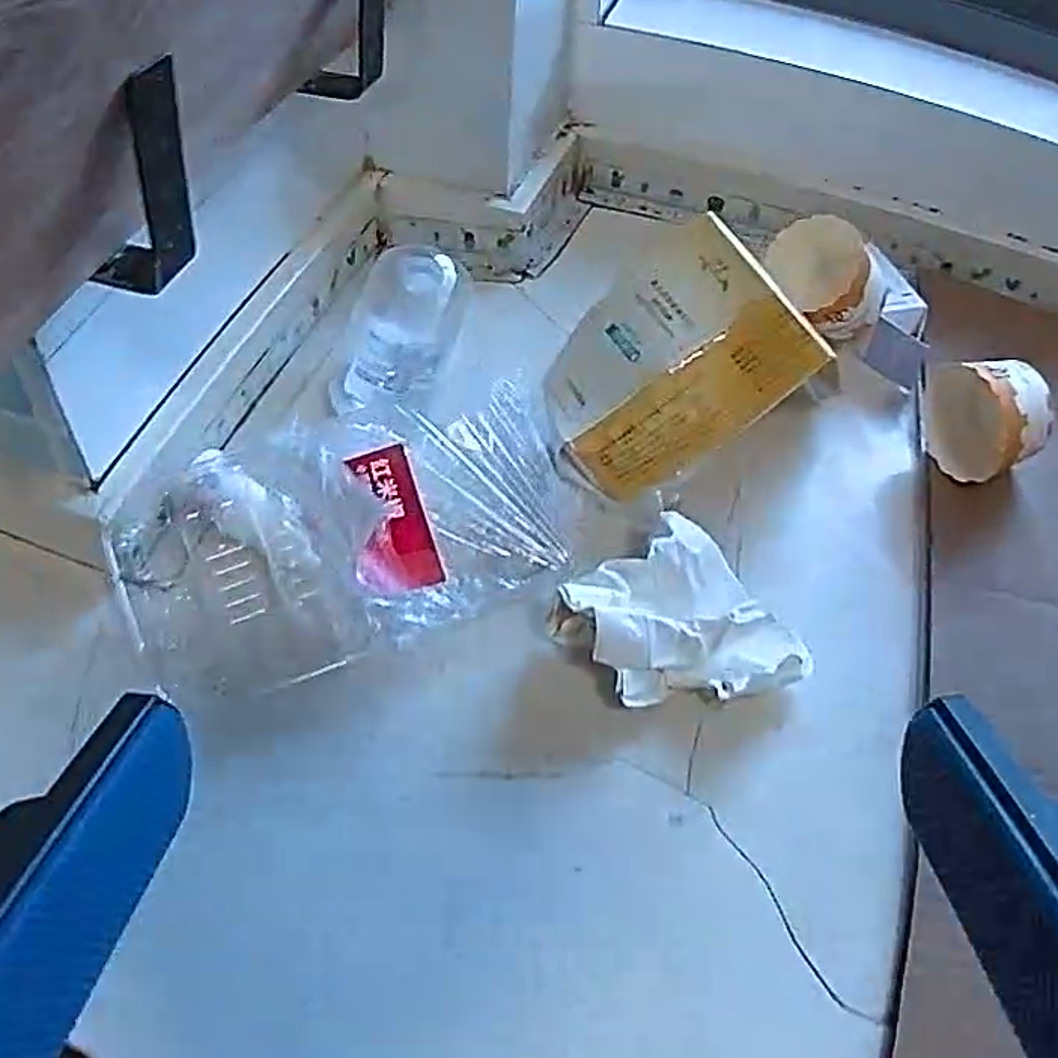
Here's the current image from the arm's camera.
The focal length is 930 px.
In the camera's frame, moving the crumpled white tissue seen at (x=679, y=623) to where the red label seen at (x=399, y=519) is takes 11 cm left, 4 cm up and 2 cm forward.
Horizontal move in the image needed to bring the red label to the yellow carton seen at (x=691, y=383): right.
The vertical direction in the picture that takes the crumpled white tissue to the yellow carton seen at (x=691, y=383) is up.
